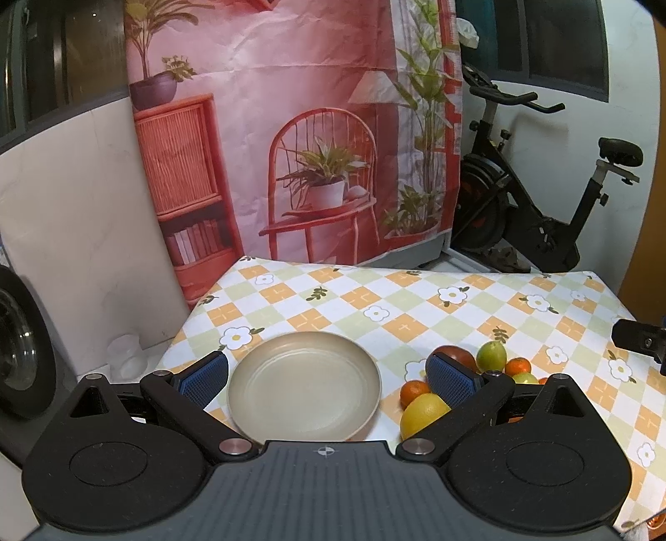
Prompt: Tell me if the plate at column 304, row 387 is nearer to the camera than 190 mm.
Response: no

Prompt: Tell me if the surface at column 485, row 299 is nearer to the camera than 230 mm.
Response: no

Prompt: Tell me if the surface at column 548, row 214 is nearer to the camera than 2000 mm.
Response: yes

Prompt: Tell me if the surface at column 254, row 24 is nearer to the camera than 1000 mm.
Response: yes

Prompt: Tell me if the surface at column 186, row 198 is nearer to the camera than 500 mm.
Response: no

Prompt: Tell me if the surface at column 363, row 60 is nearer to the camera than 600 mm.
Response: no

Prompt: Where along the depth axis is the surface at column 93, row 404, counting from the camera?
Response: roughly 77 mm

